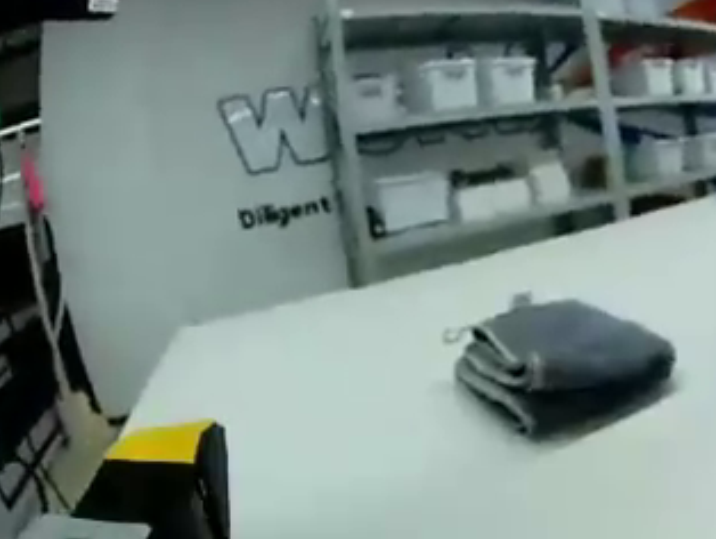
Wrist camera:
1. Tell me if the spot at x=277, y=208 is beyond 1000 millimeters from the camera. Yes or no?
yes
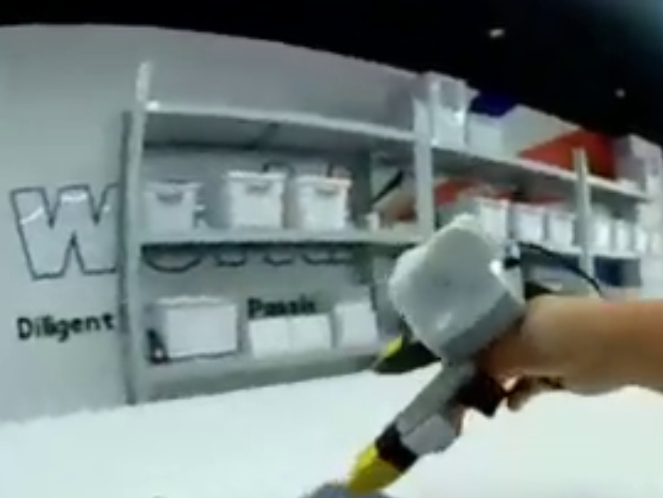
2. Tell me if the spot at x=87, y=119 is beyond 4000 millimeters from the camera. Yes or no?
no
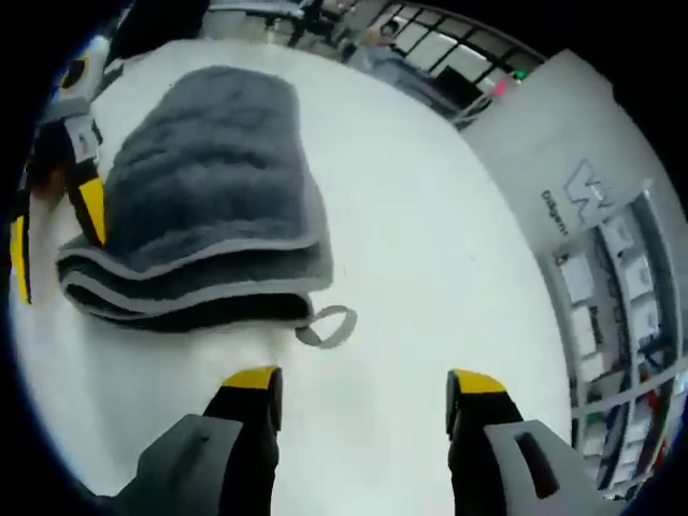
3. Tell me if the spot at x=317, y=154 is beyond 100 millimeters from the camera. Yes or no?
yes
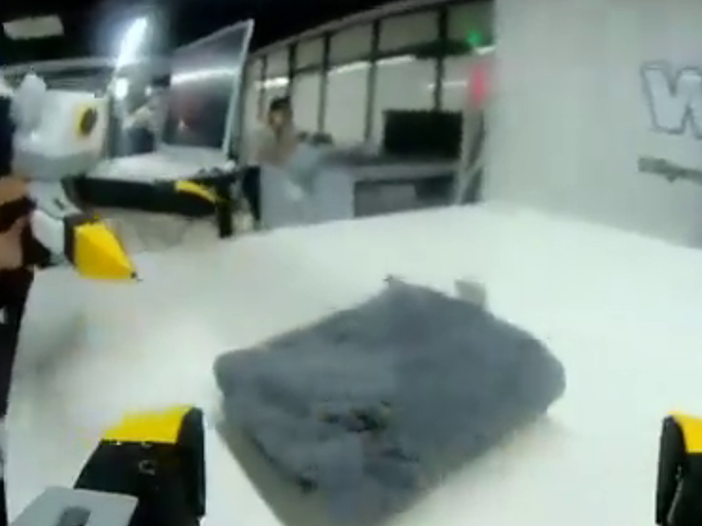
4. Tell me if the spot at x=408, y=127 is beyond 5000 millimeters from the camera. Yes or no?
no
